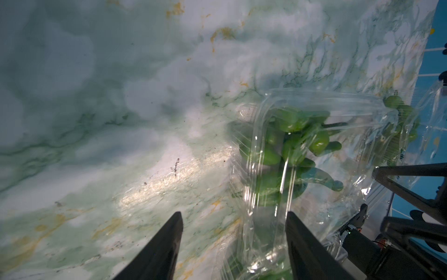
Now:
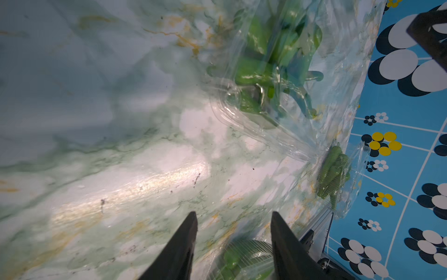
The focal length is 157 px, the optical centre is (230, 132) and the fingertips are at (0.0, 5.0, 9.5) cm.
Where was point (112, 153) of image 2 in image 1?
[45, 151]
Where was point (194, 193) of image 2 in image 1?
[177, 181]
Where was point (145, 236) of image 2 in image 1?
[129, 231]
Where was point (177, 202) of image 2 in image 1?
[158, 193]
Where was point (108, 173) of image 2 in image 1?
[50, 173]
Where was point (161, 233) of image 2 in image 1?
[149, 227]
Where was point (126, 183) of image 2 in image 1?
[80, 181]
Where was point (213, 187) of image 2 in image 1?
[203, 172]
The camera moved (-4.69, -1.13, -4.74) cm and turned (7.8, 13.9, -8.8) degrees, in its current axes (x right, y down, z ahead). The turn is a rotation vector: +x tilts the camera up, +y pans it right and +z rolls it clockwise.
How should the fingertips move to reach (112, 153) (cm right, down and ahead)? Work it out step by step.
Match in image 1: (45, 151)
Lens distortion: small
With the camera's turn undone = (45, 151) rotated by (-7.8, -13.9, 8.8) degrees = (-95, 141)
Shift in x = -95 − 112 = -207 px
Pixels from centre = -95 − 230 = -325 px
Depth = (focal length × move right − pixels from centre × move ahead) ÷ shift = (157 × (-4.69) − (-325) × (-4.74)) ÷ (-207) = (-736.33 − 1540.5) ÷ (-207) = -2276.83 ÷ (-207) = 11.0 cm
Right of the camera = (x − centre x) × depth ÷ focal length = (112 − 230) × 11.0 ÷ 157 = -8.3 cm
Down from the camera = (y − centre y) × depth ÷ focal length = (153 − 132) × 11.0 ÷ 157 = 1.5 cm
From the fingertips = (right, down, depth) − fingertips = (-8.3, 1.5, 11.0) − (0.0, 5.0, 9.5) = (-8.3, -3.5, 1.5) cm
Would the fingertips close on that exact spot? no
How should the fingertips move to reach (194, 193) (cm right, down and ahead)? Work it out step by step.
Match in image 1: (177, 181)
Lens distortion: small
With the camera's turn undone = (177, 181) rotated by (-7.8, -13.9, 8.8) degrees = (115, 200)
Shift in x = 115 − 194 = -79 px
Pixels from centre = 115 − 230 = -115 px
Depth = (focal length × move right − pixels from centre × move ahead) ÷ shift = (157 × (-4.69) − (-115) × (-4.74)) ÷ (-79) = (-736.33 − 545.1) ÷ (-79) = -1281.43 ÷ (-79) = 16.2 cm
Right of the camera ≈ -3.7 cm
Down from the camera ≈ 5.9 cm
From the fingertips = (right, down, depth) − fingertips = (-3.7, 5.9, 16.2) − (0.0, 5.0, 9.5) = (-3.7, 0.9, 6.7) cm
Would the fingertips close on that exact spot? no
